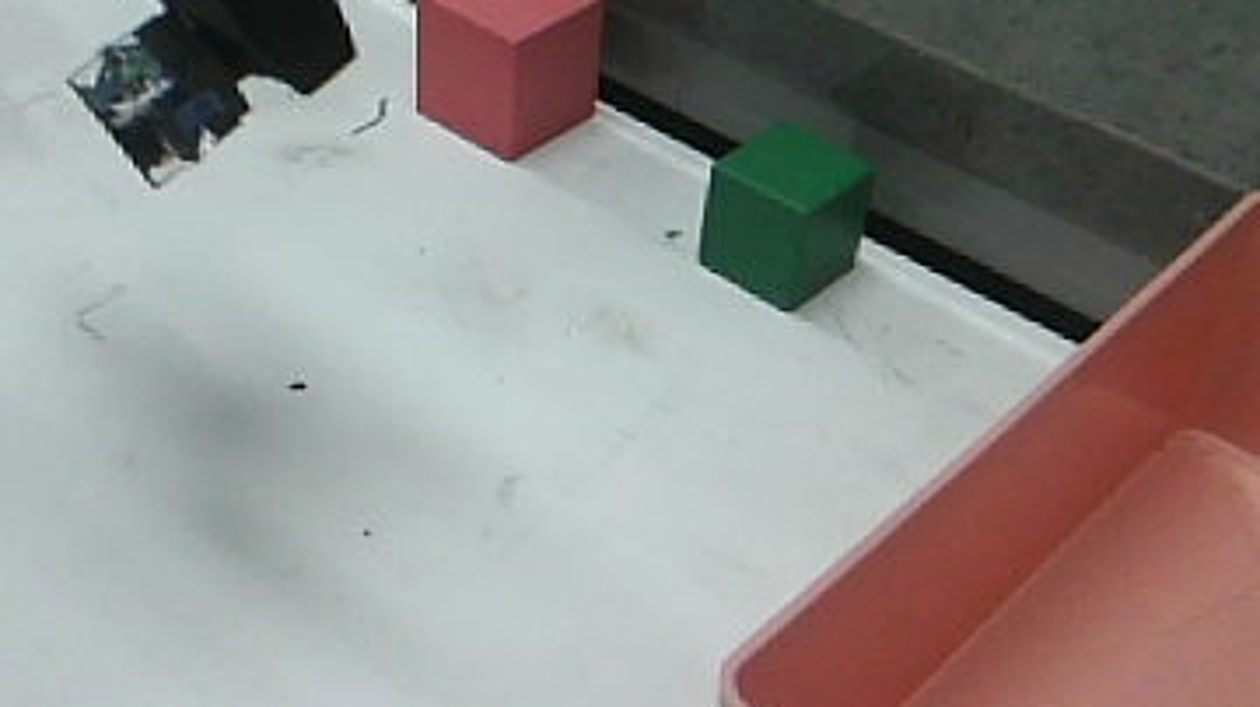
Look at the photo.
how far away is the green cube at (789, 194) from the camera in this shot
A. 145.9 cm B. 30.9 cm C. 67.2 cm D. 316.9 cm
C.

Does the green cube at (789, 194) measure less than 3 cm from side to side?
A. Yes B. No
B.

